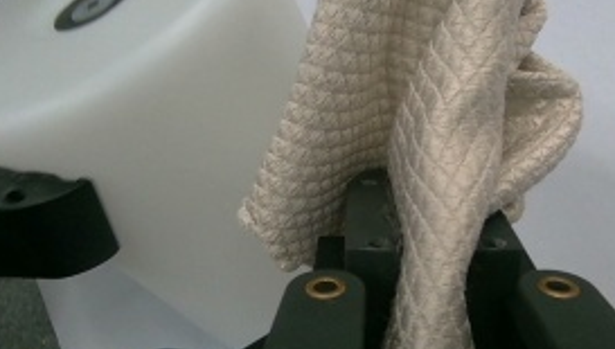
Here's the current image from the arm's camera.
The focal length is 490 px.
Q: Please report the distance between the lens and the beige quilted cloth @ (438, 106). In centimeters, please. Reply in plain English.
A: The beige quilted cloth @ (438, 106) is at a depth of 8.0 cm.
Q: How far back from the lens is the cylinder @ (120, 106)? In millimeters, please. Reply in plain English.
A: The range from the camera to the cylinder @ (120, 106) is 102 mm.
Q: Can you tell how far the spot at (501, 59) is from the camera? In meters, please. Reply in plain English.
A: The range from the camera to the spot at (501, 59) is 0.077 m.
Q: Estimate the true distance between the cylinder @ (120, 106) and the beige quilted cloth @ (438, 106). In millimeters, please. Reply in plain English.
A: Measured in 3D, the distance from the cylinder @ (120, 106) to the beige quilted cloth @ (438, 106) is 62 mm.
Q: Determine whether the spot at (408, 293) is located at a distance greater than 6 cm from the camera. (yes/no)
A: yes
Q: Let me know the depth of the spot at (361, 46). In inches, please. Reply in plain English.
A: The spot at (361, 46) has a depth from the camera of 3.2 in.
